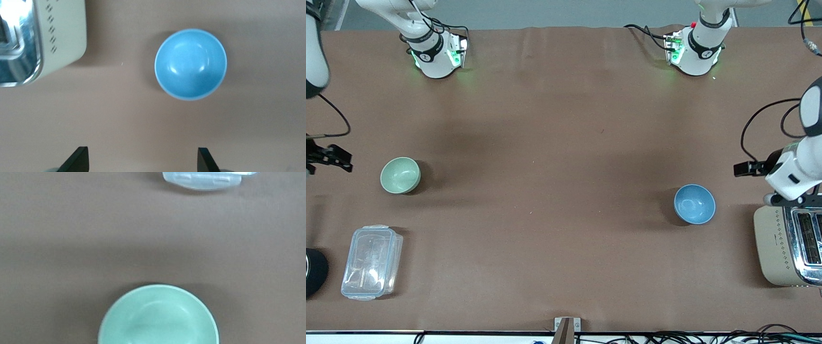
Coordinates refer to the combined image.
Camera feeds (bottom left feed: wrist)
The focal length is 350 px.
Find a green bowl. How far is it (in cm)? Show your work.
Location: (160, 343)
Opposite edges: (97, 342), (219, 342)
Size in the image = 219 - 97 = 122 px
True size ≈ 13.9 cm
Depth = focal length × true size / size in the image = 350 × 13.9 / 122 = 39.9 cm
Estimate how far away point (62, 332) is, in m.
0.439
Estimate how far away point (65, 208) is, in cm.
43.1
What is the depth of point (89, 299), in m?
0.439
